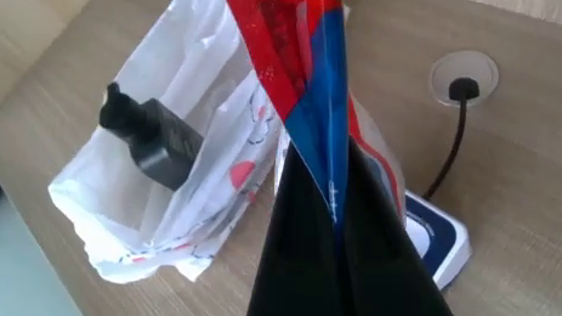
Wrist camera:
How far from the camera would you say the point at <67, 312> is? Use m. Roughly 1.27 m from the viewpoint.
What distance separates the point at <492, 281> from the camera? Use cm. 28 cm or so.
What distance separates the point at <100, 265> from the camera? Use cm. It's roughly 38 cm from the lens.
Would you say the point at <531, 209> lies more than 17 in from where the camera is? No.
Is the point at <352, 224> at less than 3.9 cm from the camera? No.
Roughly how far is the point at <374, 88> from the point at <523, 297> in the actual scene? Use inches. 8 in
